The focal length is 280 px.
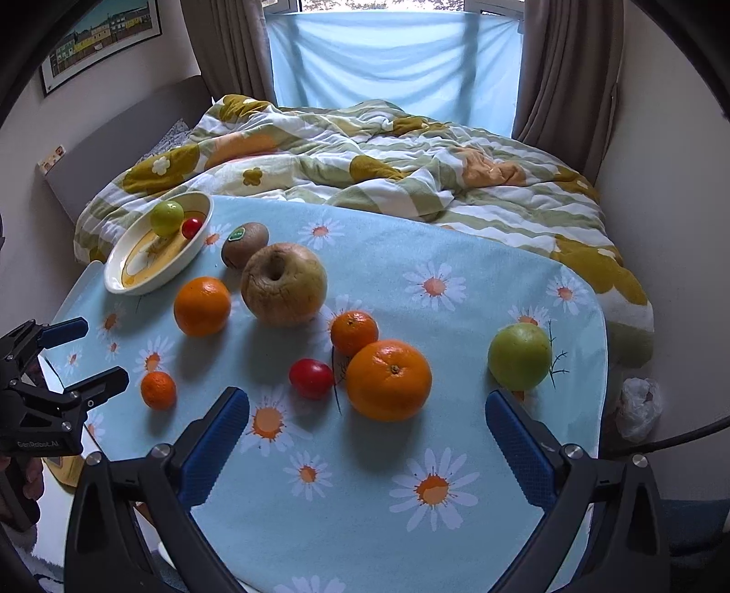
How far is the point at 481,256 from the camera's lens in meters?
0.29

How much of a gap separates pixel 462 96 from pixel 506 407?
4.926 feet

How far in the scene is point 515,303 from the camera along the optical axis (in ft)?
0.82

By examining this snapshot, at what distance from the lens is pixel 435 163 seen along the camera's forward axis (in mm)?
640

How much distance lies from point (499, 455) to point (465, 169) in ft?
2.37

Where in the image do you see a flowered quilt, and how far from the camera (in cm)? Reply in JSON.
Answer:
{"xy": [365, 155], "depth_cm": 68.5}

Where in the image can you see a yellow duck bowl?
(119, 283)

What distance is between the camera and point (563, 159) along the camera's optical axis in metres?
0.92

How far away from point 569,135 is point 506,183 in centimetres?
66.9

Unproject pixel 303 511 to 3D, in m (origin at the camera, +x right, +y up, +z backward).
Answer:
(-0.044, -0.142, -0.160)

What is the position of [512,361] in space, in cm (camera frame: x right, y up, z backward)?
(10.6, -3.6, -18.2)

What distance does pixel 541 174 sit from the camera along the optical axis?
70.2 cm

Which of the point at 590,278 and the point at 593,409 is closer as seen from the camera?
the point at 593,409

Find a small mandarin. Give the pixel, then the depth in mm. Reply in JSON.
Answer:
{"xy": [354, 332], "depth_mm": 207}

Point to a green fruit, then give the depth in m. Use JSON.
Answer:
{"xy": [519, 356], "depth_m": 0.178}

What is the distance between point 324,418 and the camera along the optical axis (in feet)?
0.66

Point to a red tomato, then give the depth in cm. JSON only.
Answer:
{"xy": [311, 377], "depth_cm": 19.5}

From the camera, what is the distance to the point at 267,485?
0.559ft

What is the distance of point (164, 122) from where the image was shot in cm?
93.2

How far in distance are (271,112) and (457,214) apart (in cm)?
78.3

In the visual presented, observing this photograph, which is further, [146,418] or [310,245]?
[310,245]

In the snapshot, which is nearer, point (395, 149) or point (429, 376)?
point (429, 376)
